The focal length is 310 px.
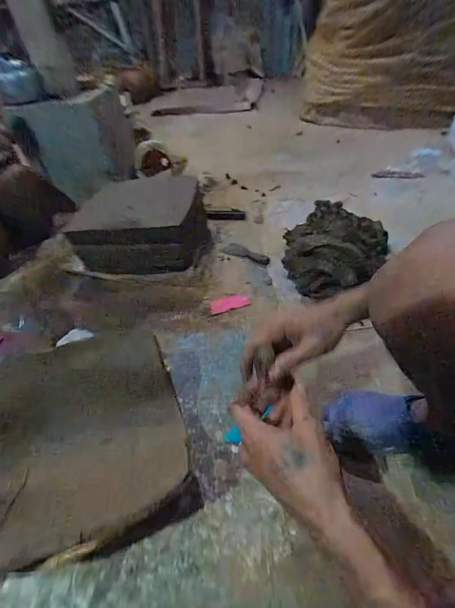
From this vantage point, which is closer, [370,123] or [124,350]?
[124,350]

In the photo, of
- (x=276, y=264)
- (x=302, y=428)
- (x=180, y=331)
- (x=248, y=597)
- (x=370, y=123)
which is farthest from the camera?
(x=370, y=123)

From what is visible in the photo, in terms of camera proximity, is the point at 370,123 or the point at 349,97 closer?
the point at 370,123

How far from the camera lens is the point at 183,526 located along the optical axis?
1.618ft

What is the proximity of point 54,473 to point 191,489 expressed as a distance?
23.7 cm

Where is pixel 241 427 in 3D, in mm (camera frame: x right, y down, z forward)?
(14, 123, 309)

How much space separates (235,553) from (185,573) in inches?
3.01

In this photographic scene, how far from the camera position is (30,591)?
0.453 metres

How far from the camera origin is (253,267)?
37.21 inches

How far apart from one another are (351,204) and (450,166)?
0.389 meters

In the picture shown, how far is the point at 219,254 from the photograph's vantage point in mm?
1002

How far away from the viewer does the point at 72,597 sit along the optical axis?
0.447 m

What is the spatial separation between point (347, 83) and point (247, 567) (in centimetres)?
199.8

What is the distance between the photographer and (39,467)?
0.521 metres

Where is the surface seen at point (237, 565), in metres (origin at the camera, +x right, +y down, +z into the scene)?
(0.014, 0.382, 0.452)

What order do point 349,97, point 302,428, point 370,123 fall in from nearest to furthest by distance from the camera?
point 302,428, point 370,123, point 349,97

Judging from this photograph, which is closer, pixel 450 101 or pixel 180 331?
pixel 180 331

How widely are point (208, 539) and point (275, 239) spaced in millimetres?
987

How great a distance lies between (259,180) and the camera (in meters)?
1.625

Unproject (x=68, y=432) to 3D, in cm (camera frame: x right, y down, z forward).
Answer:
(-28.7, 23.2, 56.0)

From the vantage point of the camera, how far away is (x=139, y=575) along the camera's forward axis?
45.7 centimetres

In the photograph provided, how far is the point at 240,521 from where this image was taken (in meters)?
0.491

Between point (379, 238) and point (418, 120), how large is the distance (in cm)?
121.2
